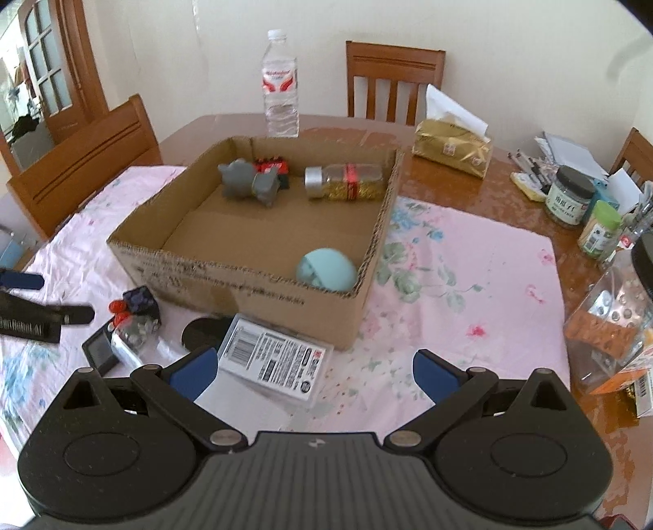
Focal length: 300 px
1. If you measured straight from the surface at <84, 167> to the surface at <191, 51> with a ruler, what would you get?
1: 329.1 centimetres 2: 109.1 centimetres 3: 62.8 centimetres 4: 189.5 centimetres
2
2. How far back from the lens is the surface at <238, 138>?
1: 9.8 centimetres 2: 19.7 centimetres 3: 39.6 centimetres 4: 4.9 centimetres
3
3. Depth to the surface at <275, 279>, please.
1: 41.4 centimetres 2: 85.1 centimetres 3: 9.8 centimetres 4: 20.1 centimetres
4
